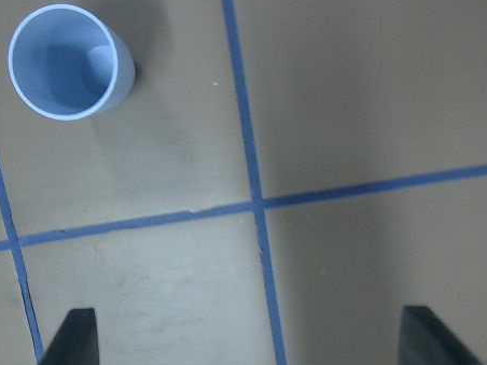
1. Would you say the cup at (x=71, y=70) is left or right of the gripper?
Easy: left.
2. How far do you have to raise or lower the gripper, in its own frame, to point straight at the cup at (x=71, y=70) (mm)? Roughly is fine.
Roughly 87 millimeters up.
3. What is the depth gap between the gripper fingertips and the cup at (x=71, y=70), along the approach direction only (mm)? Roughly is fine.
302 millimeters from the fingertips.
